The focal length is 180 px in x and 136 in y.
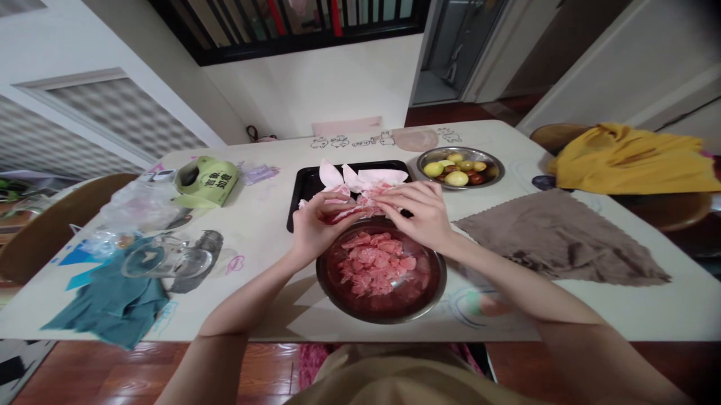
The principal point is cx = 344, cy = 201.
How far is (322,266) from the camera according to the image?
31.8 centimetres

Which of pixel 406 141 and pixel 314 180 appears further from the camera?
pixel 406 141

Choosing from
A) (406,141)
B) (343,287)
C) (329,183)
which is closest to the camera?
(343,287)

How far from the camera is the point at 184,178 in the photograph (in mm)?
547

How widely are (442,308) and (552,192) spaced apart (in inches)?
18.17

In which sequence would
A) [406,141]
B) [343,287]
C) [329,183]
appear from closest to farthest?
[343,287]
[329,183]
[406,141]

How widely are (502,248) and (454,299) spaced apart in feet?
0.559

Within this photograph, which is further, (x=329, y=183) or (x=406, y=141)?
(x=406, y=141)

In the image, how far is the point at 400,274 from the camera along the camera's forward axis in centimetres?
34.6

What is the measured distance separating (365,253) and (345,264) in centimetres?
5.5

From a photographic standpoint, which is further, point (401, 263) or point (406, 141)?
point (406, 141)

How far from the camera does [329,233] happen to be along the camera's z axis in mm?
245

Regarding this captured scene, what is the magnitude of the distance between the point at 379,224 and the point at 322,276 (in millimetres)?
177

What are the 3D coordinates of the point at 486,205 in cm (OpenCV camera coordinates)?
(35.4, 1.3, 44.1)

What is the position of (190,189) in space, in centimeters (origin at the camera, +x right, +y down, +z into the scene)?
(-43.4, -4.3, 49.8)

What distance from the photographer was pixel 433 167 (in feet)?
1.511

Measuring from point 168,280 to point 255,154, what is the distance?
0.581 meters

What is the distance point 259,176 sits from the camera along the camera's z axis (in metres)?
0.583

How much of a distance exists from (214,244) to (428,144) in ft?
2.496

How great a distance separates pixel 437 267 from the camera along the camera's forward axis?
0.980 feet

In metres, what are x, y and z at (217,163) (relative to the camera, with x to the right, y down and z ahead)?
(-0.405, -0.158, 0.560)

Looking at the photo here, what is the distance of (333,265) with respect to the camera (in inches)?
13.71

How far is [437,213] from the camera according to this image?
0.723ft
